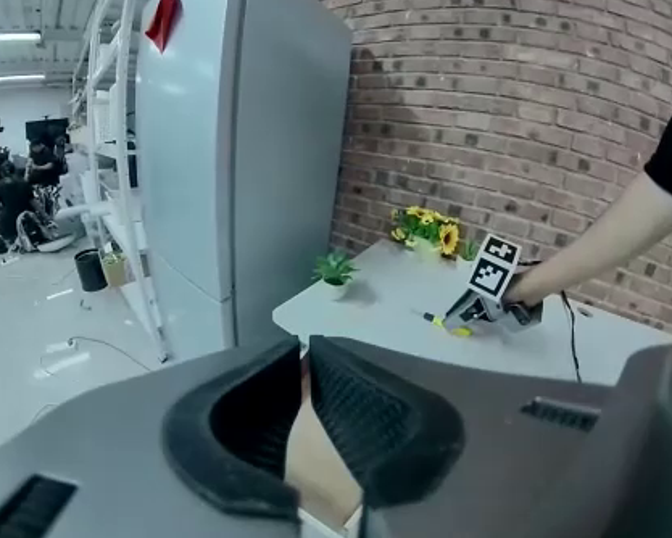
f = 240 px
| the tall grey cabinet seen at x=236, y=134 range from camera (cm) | 41.4 |
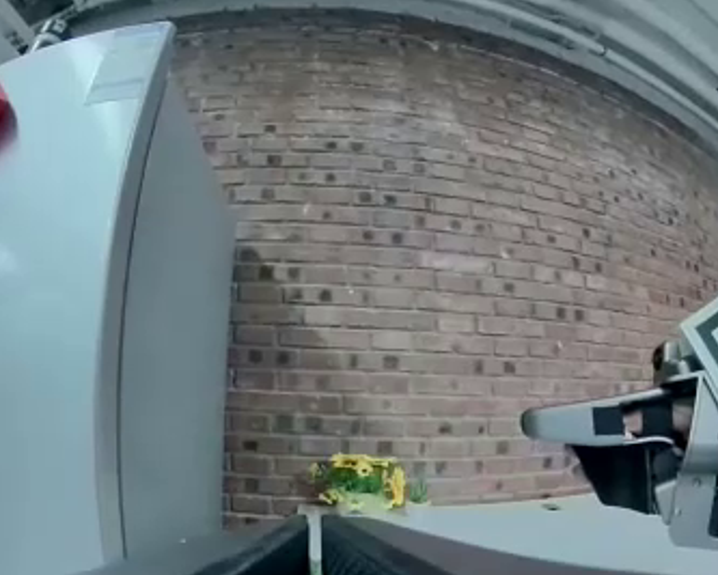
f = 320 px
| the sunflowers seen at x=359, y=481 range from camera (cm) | 66.4 |
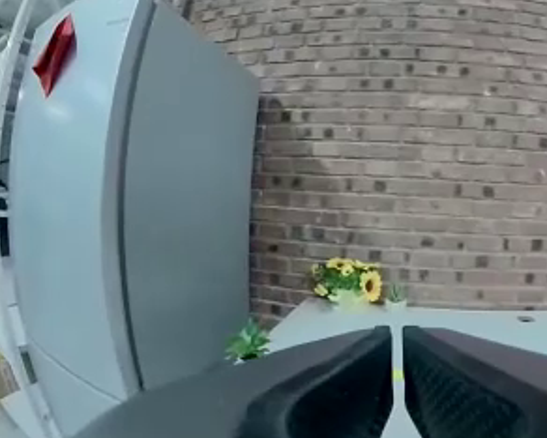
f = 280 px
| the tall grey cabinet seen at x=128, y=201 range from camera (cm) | 56.7 |
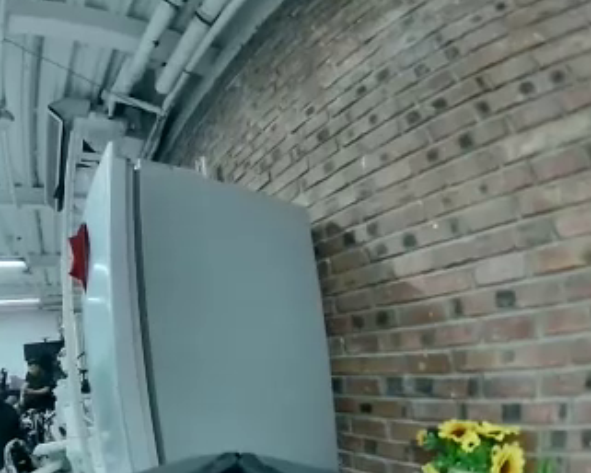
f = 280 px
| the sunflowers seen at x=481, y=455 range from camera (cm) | 37.1 |
